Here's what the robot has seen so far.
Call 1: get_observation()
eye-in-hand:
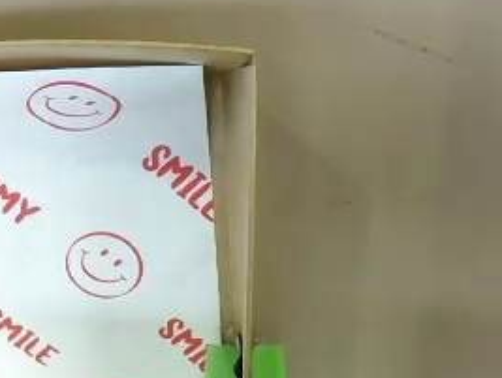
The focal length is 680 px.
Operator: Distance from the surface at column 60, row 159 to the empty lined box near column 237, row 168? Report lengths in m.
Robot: 0.036
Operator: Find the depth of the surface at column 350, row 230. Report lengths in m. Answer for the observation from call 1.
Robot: 0.149
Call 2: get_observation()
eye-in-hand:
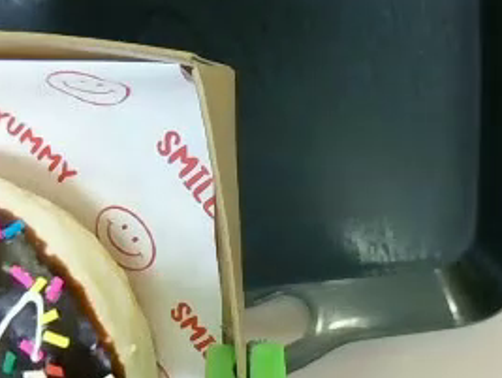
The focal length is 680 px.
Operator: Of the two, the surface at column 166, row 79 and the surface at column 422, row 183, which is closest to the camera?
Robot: surface at column 166, row 79
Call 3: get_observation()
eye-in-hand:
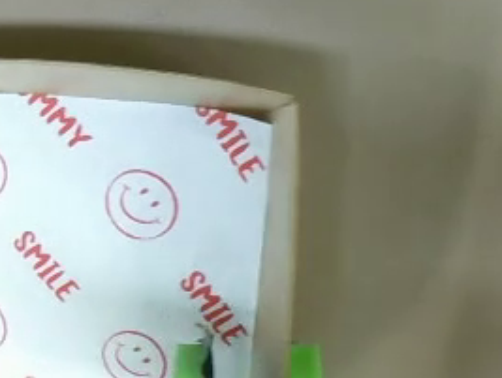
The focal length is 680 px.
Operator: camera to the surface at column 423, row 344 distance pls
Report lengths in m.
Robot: 0.162
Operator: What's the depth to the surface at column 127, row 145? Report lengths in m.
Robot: 0.151
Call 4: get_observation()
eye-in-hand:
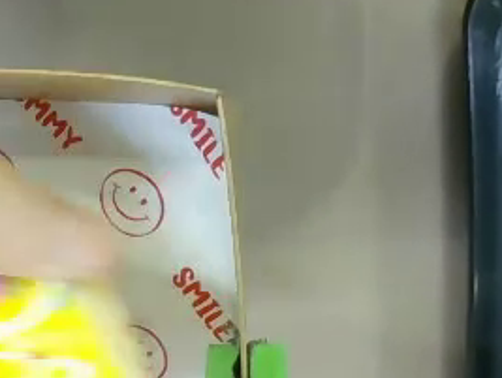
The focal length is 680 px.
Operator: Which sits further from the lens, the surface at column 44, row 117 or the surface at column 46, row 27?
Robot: surface at column 46, row 27
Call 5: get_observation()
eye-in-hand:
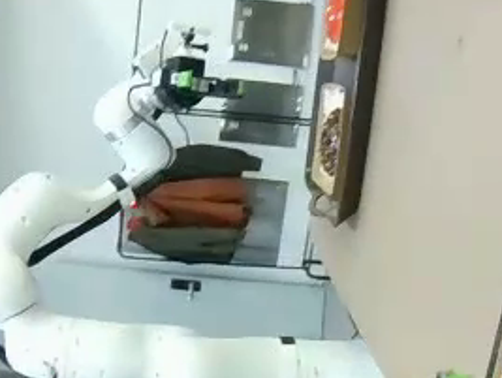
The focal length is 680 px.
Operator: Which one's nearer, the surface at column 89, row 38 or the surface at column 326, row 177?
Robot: surface at column 326, row 177
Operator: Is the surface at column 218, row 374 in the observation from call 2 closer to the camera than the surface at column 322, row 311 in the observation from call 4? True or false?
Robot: true
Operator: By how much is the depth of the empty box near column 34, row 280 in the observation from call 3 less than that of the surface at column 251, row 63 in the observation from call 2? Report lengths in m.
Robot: 0.117
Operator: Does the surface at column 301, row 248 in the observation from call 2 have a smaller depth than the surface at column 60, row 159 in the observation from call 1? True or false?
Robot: false
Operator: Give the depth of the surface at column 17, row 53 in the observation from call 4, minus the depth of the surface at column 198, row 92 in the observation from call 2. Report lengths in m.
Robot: 0.172
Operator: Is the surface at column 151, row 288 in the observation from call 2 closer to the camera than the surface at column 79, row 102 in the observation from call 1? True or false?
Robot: false
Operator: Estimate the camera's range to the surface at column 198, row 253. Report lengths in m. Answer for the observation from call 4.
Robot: 0.155
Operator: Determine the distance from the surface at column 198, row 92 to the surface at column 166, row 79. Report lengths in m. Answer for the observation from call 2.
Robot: 0.007
